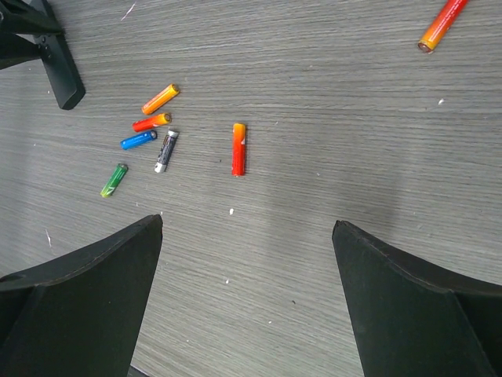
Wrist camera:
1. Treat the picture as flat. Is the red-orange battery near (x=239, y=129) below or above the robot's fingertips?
The red-orange battery near (x=239, y=129) appears above the robot's fingertips in the picture.
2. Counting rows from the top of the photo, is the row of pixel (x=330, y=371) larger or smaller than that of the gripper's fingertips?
The row number is larger for pixel (x=330, y=371).
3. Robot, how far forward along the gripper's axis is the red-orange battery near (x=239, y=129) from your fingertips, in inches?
Around 4.5 in forward.
